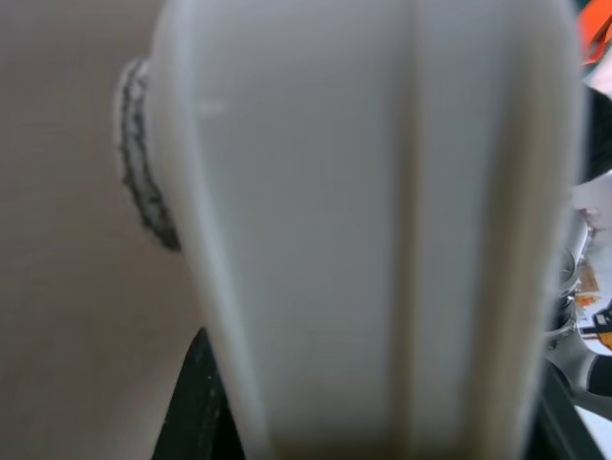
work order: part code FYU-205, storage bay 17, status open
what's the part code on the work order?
FYU-205
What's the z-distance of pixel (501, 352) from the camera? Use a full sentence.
In this image, the depth of pixel (501, 352) is roughly 2.4 in.
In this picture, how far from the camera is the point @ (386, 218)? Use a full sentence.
The distance between the camera and the point @ (386, 218) comes out to 2.1 in.
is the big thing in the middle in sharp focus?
no, it's very close to the camera and looks blurry.
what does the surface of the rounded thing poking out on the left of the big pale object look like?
speckled dark and light grey
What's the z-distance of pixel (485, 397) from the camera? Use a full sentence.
Pixel (485, 397) sits 2.5 in from the camera.
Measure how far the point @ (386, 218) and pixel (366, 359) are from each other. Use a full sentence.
The Euclidean distance from the point @ (386, 218) to pixel (366, 359) measures 0.9 in.
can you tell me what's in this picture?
a pale grey-white object held very close to the camera fills the middle, with a plain brownish surface on the left and a cluttered strip of metallic, black and orange things on the right.
